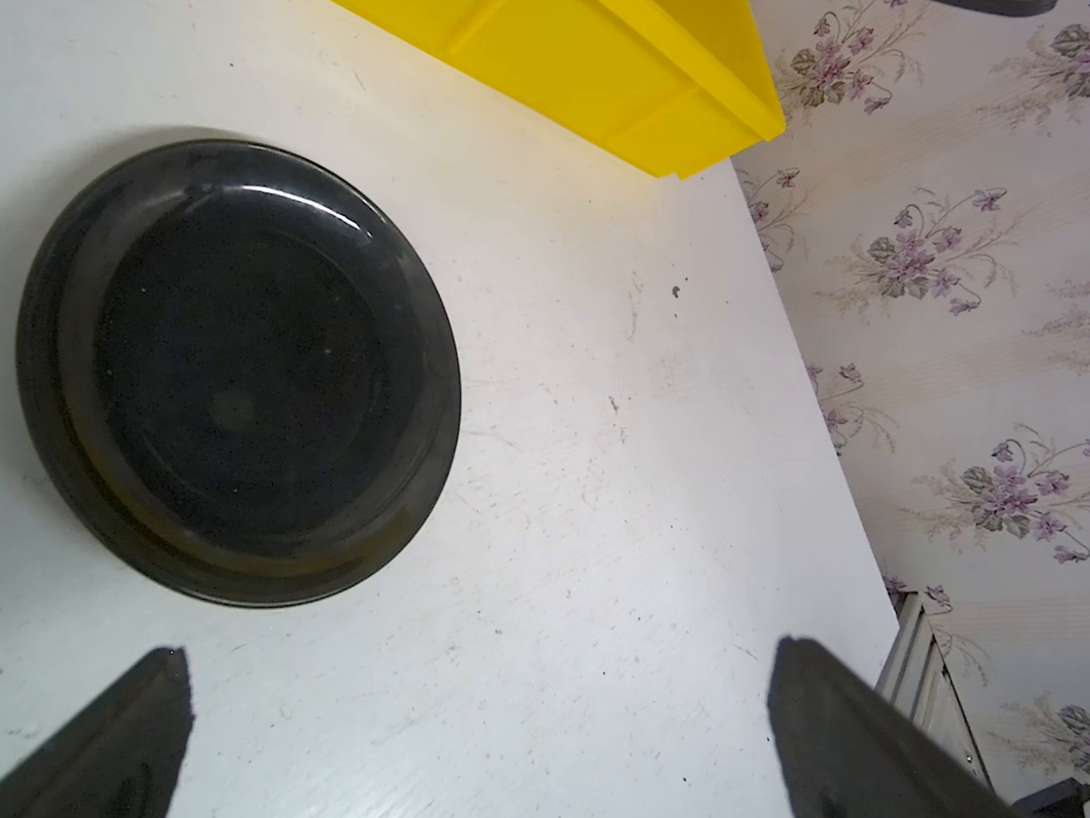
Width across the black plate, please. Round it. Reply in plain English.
It's about 6 in across.

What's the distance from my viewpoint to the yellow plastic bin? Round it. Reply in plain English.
About 13 in from the camera.

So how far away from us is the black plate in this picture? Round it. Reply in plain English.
8 in or so.

